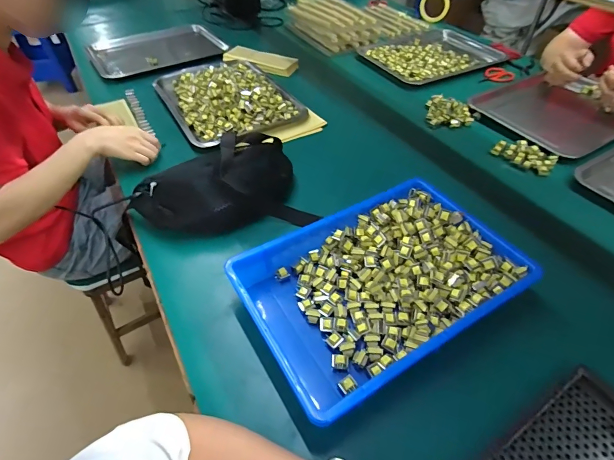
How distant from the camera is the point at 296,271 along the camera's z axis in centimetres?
54.4

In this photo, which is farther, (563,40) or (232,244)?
(563,40)

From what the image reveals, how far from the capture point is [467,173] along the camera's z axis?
811 millimetres

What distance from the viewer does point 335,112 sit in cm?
93.4

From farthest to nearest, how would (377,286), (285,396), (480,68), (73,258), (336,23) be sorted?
(336,23) → (480,68) → (73,258) → (377,286) → (285,396)

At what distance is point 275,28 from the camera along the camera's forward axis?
133.0 cm

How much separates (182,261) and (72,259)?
454mm

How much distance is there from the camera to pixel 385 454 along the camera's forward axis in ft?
1.29

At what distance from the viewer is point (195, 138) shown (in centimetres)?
80.5

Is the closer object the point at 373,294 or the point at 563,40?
the point at 373,294

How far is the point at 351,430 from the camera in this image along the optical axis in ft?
1.35

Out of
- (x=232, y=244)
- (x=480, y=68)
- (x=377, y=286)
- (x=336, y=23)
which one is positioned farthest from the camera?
(x=336, y=23)

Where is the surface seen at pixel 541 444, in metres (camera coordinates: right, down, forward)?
(0.254, 0.233, 0.394)

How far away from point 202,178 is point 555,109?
85.0 cm

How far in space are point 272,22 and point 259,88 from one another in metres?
0.65

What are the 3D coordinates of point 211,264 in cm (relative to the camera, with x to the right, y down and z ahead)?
(-15.1, 5.5, 57.1)

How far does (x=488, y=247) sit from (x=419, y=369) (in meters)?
0.20

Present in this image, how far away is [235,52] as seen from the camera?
3.619 feet

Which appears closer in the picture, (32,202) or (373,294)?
(373,294)

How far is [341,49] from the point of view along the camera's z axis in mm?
1142

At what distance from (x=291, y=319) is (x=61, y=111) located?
72.1 centimetres

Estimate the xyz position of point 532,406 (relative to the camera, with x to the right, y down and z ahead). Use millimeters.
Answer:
(255, 200, 411)

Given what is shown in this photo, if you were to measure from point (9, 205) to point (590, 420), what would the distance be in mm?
883
